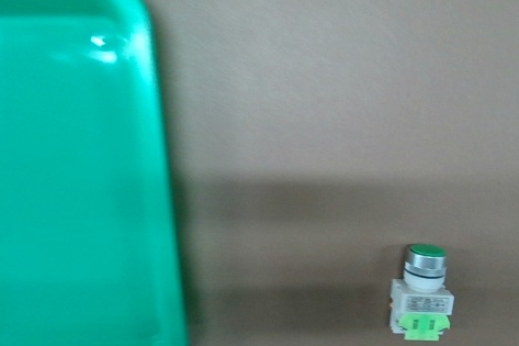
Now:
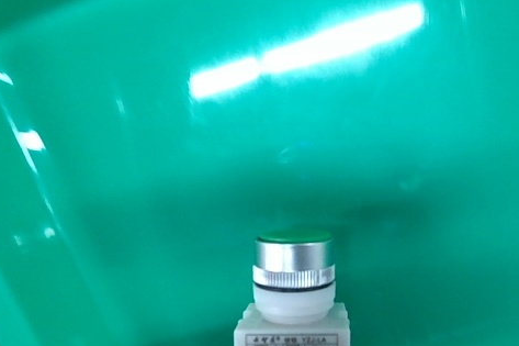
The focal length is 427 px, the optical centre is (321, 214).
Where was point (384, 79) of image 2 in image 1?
out of view
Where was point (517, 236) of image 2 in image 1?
out of view
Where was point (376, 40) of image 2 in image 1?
out of view
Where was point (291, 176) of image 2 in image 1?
out of view
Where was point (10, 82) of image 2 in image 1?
out of view
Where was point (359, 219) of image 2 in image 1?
out of view
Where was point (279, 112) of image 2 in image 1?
out of view
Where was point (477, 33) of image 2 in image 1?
out of view
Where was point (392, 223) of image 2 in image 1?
out of view
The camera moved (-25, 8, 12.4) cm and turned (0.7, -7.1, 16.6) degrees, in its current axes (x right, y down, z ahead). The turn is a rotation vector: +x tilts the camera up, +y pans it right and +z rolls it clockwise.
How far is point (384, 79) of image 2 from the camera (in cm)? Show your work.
Same point in image 1: out of view, so can't triangulate
Depth by eye ≈ 16.8 cm
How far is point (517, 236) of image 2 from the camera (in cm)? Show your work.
Same point in image 1: out of view, so can't triangulate
Depth by eye ≈ 18.1 cm
